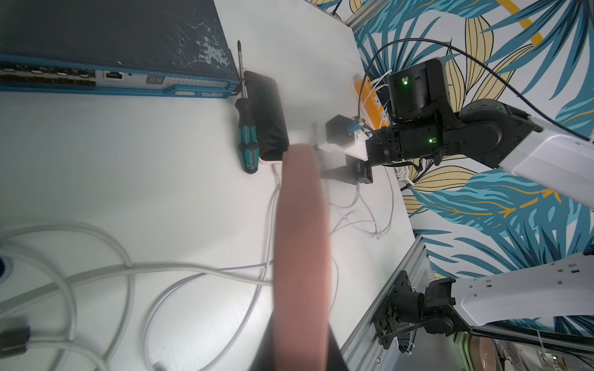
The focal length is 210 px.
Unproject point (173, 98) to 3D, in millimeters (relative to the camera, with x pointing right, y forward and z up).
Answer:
(-157, 265, 102)

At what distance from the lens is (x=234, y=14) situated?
36.8 centimetres

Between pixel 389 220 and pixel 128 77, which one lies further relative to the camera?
pixel 389 220

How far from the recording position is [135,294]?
20.1cm

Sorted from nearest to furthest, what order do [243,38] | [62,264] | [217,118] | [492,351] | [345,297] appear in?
1. [62,264]
2. [217,118]
3. [243,38]
4. [345,297]
5. [492,351]

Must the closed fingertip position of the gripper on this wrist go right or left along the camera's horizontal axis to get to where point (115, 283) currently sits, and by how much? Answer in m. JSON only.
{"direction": "left", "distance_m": 0.169}

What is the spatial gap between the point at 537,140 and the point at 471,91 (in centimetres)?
41.3

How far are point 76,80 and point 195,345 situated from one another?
27.2 centimetres

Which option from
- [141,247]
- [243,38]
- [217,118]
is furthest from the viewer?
[243,38]

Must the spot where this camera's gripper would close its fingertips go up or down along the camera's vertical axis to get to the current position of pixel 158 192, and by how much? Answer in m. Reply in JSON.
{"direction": "up", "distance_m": 0.042}

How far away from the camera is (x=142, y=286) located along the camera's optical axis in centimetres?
20.5

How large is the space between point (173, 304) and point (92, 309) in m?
0.063

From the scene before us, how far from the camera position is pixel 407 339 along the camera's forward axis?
0.507m

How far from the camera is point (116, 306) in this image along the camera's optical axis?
0.625ft

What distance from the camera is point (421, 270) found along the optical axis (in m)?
0.663

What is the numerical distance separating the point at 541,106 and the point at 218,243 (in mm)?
753

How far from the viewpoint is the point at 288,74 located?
0.431 meters

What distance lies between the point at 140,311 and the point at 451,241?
82.0 cm

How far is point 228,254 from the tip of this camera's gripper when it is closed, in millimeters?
197

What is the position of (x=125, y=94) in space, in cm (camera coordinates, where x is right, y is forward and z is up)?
(-18.9, 23.0, 9.3)

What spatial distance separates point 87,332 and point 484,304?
544 mm

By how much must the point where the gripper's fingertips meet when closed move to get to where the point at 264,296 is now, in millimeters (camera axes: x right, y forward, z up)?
(-45, 193, -95)

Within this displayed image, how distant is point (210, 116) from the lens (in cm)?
29.3

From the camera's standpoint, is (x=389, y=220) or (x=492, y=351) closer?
(x=389, y=220)

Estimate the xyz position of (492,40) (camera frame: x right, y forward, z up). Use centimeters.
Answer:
(49.4, 52.2, 34.0)

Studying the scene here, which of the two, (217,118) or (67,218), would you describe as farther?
(217,118)

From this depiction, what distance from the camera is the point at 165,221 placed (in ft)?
0.753
